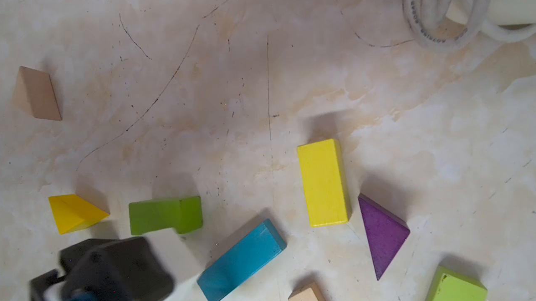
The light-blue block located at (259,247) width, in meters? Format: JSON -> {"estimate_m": 0.029}
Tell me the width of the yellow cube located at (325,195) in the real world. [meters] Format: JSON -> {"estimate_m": 0.032}
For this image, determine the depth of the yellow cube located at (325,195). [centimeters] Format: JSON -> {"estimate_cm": 21.2}
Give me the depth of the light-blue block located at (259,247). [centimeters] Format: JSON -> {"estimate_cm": 24.5}
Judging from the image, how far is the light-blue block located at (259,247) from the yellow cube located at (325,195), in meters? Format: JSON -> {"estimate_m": 0.078}
